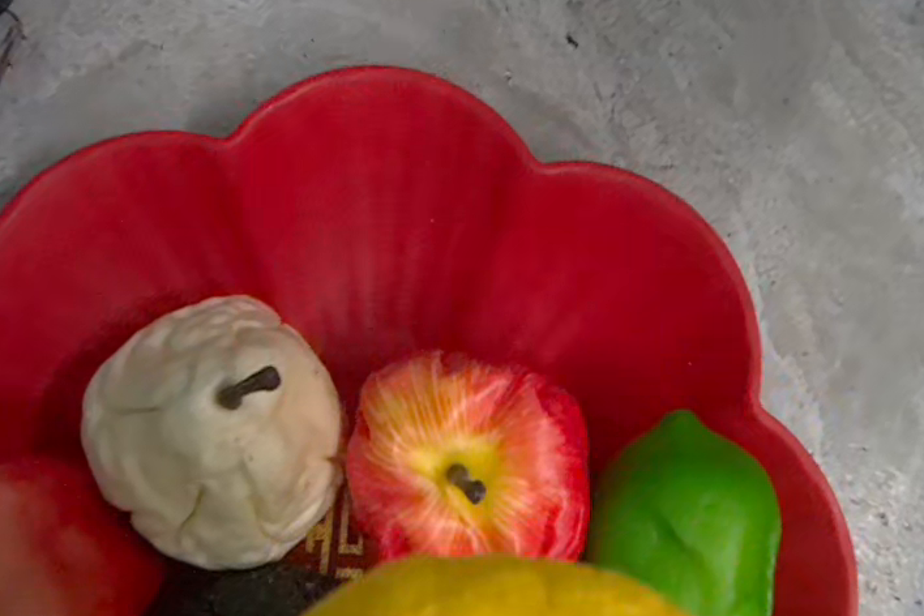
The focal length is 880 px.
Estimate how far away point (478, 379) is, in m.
0.215
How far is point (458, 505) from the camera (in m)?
0.212
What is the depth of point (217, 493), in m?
0.201
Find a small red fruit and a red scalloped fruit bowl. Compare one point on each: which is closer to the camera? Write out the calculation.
Small red fruit: at (471, 440), depth ≈ 21.3 cm
Red scalloped fruit bowl: at (376, 206), depth ≈ 27.0 cm
Depths: 21.3 < 27.0
Answer: small red fruit
